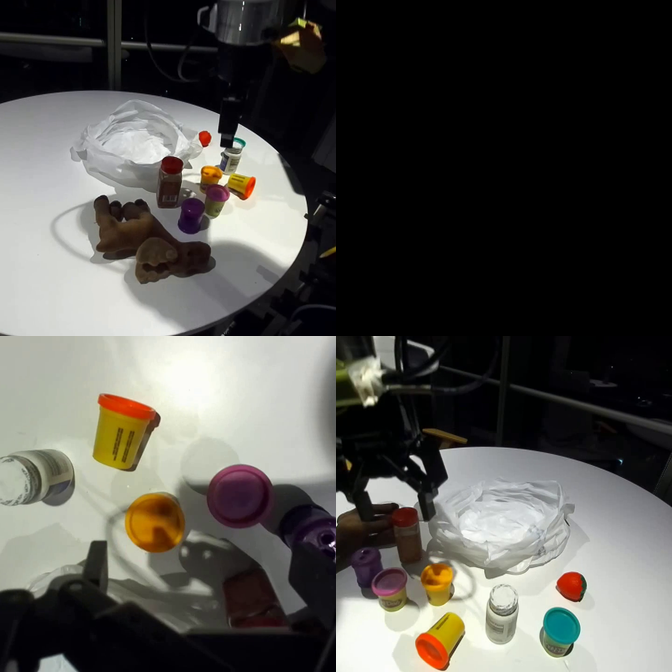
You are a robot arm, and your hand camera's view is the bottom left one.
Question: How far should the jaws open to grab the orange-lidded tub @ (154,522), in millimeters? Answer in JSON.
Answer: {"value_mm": 51}

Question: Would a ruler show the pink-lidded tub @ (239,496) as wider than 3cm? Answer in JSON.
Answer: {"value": true}

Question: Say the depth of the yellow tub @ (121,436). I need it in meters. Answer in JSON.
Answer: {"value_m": 0.292}

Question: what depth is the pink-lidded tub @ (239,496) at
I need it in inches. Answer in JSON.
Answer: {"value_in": 11.0}

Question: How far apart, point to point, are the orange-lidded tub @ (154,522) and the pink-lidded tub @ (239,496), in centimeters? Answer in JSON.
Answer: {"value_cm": 7.3}

